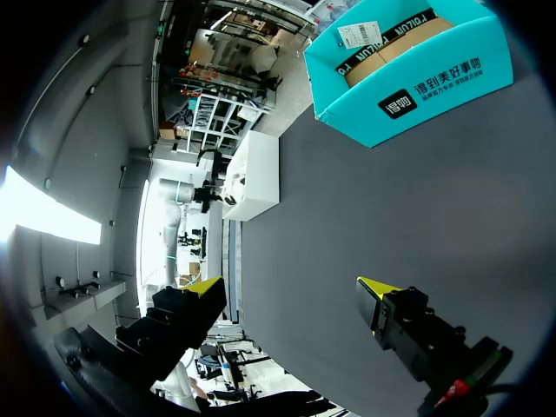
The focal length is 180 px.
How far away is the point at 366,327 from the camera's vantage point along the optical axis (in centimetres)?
31.0

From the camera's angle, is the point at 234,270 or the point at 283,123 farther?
the point at 283,123

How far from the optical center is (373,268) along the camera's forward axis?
327 mm

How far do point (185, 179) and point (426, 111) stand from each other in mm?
5269

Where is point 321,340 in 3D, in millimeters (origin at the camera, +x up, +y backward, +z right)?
(-350, -414, 83)

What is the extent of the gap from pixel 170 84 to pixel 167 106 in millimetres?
487

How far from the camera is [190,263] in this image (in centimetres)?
393.2

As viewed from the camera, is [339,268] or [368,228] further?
[339,268]

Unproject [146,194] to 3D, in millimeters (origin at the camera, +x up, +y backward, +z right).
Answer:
(538, -3798, -3936)

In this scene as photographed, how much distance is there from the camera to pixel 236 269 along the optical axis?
3.620 ft

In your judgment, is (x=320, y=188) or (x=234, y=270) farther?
(x=234, y=270)

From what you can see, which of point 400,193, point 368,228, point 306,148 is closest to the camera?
point 400,193

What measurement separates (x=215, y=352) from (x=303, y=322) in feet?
7.30

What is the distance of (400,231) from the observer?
0.948 ft

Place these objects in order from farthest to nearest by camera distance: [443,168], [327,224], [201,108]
[201,108] > [327,224] > [443,168]

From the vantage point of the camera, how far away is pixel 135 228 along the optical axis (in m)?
3.47

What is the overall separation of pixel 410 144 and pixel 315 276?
396mm

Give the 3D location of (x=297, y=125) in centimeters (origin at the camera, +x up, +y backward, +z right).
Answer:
(33.7, -63.9, 2.5)

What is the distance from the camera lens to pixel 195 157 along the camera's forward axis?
4522mm

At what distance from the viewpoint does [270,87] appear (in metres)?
3.10

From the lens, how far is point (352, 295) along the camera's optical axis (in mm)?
362

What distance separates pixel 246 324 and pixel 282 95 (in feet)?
11.01

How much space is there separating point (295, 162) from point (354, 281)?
43.5cm
